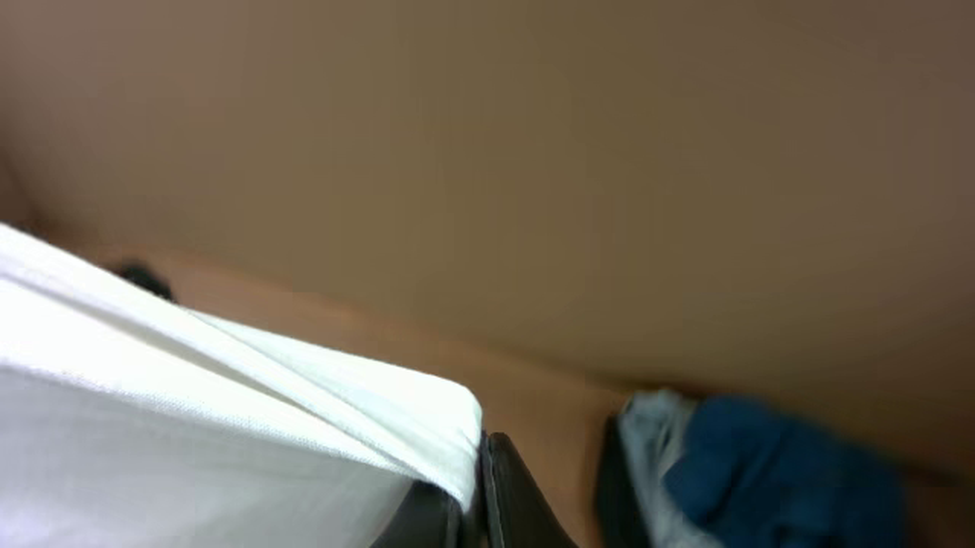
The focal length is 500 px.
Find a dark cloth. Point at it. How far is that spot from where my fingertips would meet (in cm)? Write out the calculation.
Where the fingertips would meet: at (481, 454), depth ≈ 9.5 cm
Dark cloth: at (780, 487), depth ≈ 48.1 cm
Forward = object depth − fingertip depth = 48.1 − 9.5 = 38.6 cm
Right of the fingertips ≈ 29.3 cm
Down from the fingertips ≈ 17.7 cm
Total distance = √(forward² + right² + down²) = √(38.6² + 29.3² + 17.7²) = 51.6 cm
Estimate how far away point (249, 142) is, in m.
0.612
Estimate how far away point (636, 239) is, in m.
0.534
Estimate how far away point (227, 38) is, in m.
0.520
